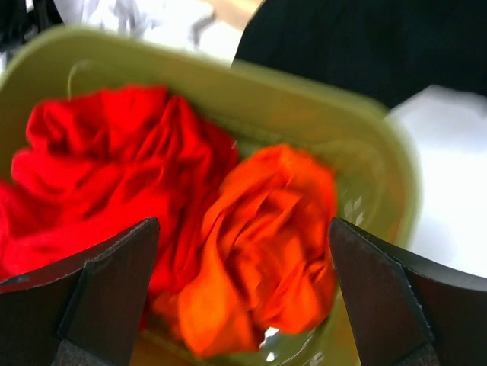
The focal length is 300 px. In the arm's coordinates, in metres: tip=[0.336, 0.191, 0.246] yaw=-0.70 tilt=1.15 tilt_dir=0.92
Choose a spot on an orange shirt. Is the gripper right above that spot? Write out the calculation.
Orange shirt: at (266, 229)
Going straight down, the gripper lands at: (261, 245)
Offset right in the image ≈ 0.006 m
Offset up in the image ≈ 0.015 m
Image right, in the arm's axes = (cos(yaw), sin(yaw)) = (cos(-0.70), sin(-0.70)) = (0.765, -0.644)
Image up, in the arm's axes = (-sin(yaw), cos(yaw)) = (0.644, 0.765)
Move = offset right * image right + offset up * image up = 0.006 * (0.765, -0.644) + 0.015 * (0.644, 0.765) = (0.014, 0.008) m
Target = tip + move = (0.336, 0.191) + (0.014, 0.008) = (0.350, 0.199) m
Distance to move = sqrt(0.014^2 + 0.008^2) = 0.016 m
Lined up (within 0.02 m)? 0.016 < 0.02, so yes
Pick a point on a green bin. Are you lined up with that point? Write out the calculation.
Green bin: at (304, 91)
Going straight down, the gripper lands at: (261, 245)
Offset right in the image ≈ 0.043 m
Offset up in the image ≈ 0.117 m
Image right, in the arm's axes = (cos(yaw), sin(yaw)) = (cos(-0.70), sin(-0.70)) = (0.765, -0.644)
Image up, in the arm's axes = (-sin(yaw), cos(yaw)) = (0.644, 0.765)
Move = offset right * image right + offset up * image up = 0.043 * (0.765, -0.644) + 0.117 * (0.644, 0.765) = (0.108, 0.062) m
Target = tip + move = (0.336, 0.191) + (0.108, 0.062) = (0.444, 0.253) m
Distance to move = sqrt(0.108^2 + 0.062^2) = 0.125 m
Lined up (within 0.02 m)? 0.125 >= 0.02, so no
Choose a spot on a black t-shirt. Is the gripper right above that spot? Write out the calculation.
Black t-shirt: at (365, 46)
Going straight down, the gripper lands at: (261, 245)
Offset right in the image ≈ 0.117 m
Offset up in the image ≈ 0.209 m
Image right, in the arm's axes = (cos(yaw), sin(yaw)) = (cos(-0.70), sin(-0.70)) = (0.765, -0.644)
Image up, in the arm's axes = (-sin(yaw), cos(yaw)) = (0.644, 0.765)
Move = offset right * image right + offset up * image up = 0.117 * (0.765, -0.644) + 0.209 * (0.644, 0.765) = (0.224, 0.085) m
Target = tip + move = (0.336, 0.191) + (0.224, 0.085) = (0.560, 0.276) m
Distance to move = sqrt(0.224^2 + 0.085^2) = 0.240 m
Lined up (within 0.02 m)? 0.240 >= 0.02, so no
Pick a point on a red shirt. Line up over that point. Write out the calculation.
Red shirt: at (114, 160)
Going straight down, the gripper lands at: (261, 245)
Offset right in the image ≈ -0.132 m
Offset up in the image ≈ 0.076 m
Image right, in the arm's axes = (cos(yaw), sin(yaw)) = (cos(-0.70), sin(-0.70)) = (0.765, -0.644)
Image up, in the arm's axes = (-sin(yaw), cos(yaw)) = (0.644, 0.765)
Move = offset right * image right + offset up * image up = -0.132 * (0.765, -0.644) + 0.076 * (0.644, 0.765) = (-0.052, 0.143) m
Target = tip + move = (0.336, 0.191) + (-0.052, 0.143) = (0.284, 0.334) m
Distance to move = sqrt((-0.052)^2 + 0.143^2) = 0.152 m
Lined up to begin with (within 0.02 m)? 0.152 >= 0.02, so no
